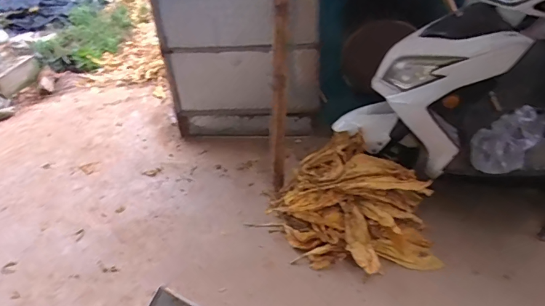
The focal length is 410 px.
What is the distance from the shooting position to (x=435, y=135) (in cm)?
172.5

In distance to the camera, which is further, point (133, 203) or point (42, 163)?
point (42, 163)

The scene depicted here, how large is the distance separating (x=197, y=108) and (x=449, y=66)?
1.648m

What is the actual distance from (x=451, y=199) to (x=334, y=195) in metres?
0.589

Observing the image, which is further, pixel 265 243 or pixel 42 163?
pixel 42 163

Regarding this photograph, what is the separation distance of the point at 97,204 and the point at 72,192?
0.760 feet

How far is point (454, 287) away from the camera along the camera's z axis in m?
1.625

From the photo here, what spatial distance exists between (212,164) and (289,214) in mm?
811

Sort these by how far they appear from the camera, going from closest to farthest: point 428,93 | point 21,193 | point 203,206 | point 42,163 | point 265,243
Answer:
point 428,93 → point 265,243 → point 203,206 → point 21,193 → point 42,163

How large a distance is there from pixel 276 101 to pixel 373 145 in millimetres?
535

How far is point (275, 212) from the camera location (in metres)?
1.956

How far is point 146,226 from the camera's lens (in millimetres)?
1998

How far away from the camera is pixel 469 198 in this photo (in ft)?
6.228

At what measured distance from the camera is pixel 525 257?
1718 mm

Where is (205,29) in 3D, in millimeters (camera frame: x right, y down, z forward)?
(-391, -722, 2378)

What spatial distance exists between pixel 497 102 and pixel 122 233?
2185 mm

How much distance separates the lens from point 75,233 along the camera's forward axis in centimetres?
200.2

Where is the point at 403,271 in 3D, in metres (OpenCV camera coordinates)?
(0.546, 0.495, 1.690)

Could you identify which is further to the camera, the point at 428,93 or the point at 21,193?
the point at 21,193

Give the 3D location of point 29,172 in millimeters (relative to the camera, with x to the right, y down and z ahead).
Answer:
(-1495, 123, 2503)

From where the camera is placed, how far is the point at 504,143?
1860mm

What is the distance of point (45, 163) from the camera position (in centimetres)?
257.4

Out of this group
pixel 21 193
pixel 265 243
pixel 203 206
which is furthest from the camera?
pixel 21 193
